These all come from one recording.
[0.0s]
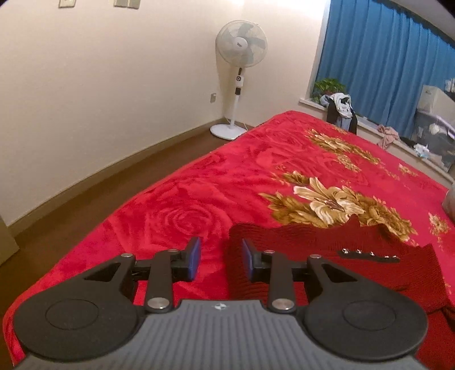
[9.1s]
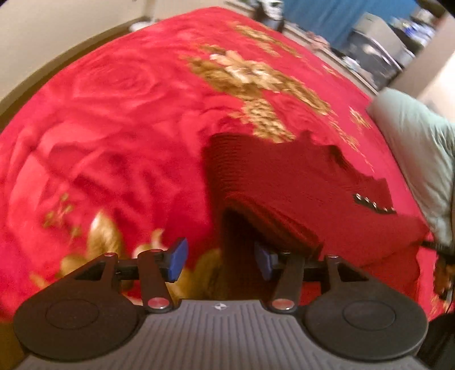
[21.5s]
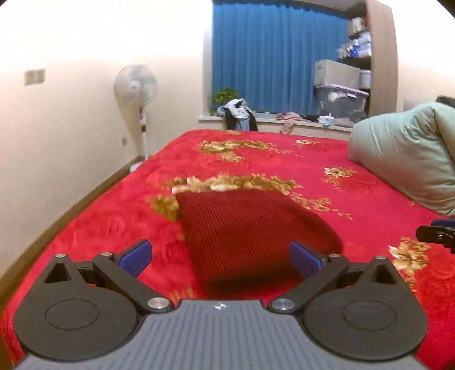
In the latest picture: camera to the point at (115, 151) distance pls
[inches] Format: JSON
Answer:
{"value_in": 73.6}
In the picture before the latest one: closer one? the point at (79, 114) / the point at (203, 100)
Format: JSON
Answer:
{"value": "point at (79, 114)"}
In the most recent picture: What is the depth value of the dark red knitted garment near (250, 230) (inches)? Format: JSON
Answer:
{"value_in": 14.4}
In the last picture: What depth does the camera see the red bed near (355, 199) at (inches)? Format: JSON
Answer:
{"value_in": 26.2}
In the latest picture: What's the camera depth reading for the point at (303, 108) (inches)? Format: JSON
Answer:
{"value_in": 97.6}
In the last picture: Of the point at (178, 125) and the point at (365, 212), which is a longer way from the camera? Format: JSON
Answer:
{"value": "point at (178, 125)"}
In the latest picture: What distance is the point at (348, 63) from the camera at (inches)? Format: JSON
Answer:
{"value_in": 79.4}
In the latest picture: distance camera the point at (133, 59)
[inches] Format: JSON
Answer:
{"value_in": 72.2}
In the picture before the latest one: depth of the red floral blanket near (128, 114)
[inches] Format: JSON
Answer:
{"value_in": 10.2}
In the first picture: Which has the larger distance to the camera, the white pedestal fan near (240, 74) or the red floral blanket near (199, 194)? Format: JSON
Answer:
{"value": "white pedestal fan"}
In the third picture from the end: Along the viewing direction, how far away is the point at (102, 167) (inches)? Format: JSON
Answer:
{"value_in": 44.0}
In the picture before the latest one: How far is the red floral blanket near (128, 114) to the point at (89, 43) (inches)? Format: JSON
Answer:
{"value_in": 59.0}
